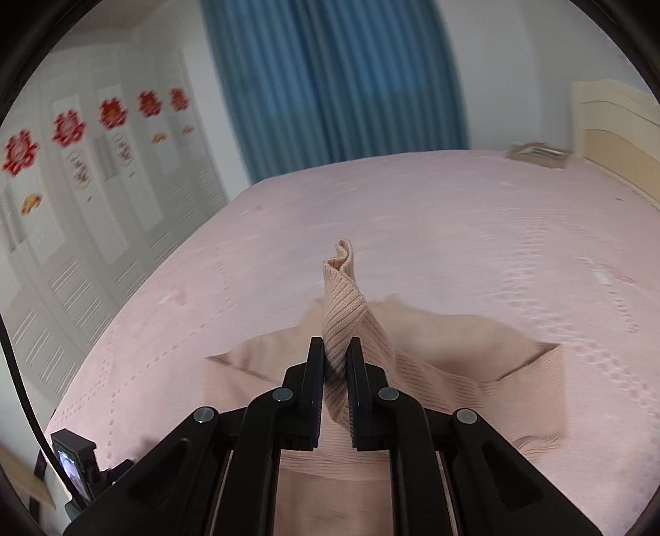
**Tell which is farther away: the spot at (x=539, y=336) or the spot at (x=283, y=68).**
The spot at (x=283, y=68).

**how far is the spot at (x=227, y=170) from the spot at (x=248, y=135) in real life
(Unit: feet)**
~1.5 ft.

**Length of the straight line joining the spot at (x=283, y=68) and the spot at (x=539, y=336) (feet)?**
~7.4 ft.

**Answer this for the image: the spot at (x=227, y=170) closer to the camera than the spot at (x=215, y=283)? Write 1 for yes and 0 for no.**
0

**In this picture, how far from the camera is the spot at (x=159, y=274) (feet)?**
~2.4 ft.

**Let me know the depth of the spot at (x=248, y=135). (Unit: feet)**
~6.1 ft.

